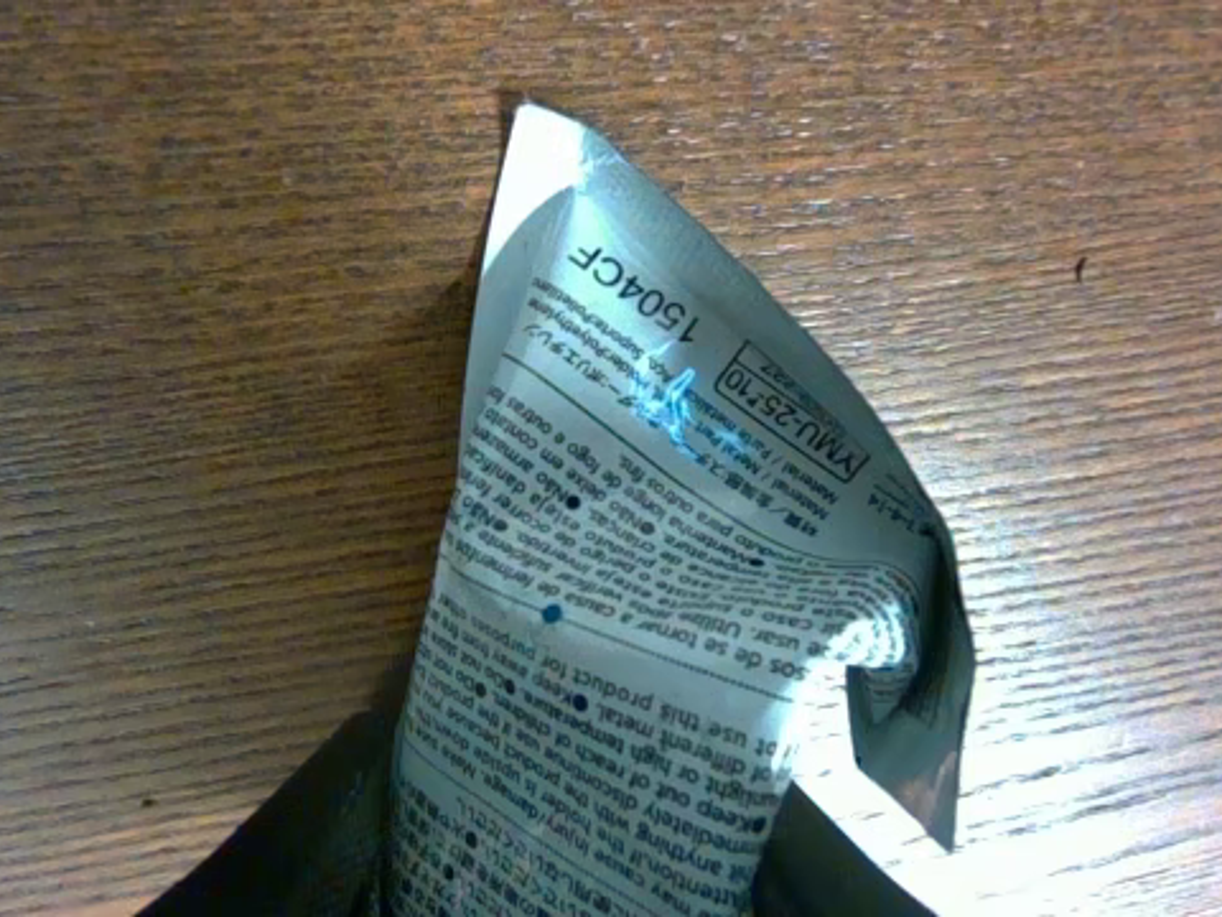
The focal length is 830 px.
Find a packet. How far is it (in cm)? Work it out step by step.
Position in the image: (696, 548)
Opposite edges: (453, 508), (953, 571)
Apparent size = sqrt((953 - 453)^2 + (571 - 508)^2) = 504 px
True size: about 5.2 cm
Distance from the camera = focal length * true size / apparent size = 830 * 5.2 / 504 = 8.6 cm
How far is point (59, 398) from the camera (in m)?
0.080
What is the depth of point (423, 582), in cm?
9.3
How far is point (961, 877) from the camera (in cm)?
12.2
